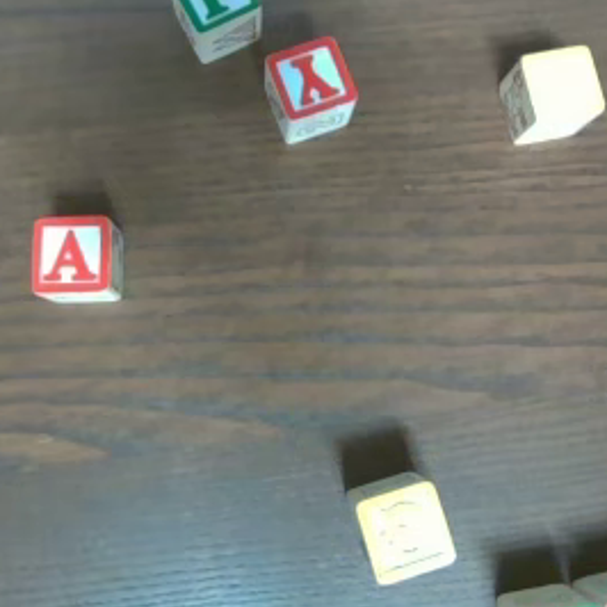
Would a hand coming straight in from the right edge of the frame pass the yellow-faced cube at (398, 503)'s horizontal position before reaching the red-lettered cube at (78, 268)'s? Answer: Yes.
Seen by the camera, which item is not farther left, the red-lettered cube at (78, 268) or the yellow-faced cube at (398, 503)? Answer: The yellow-faced cube.
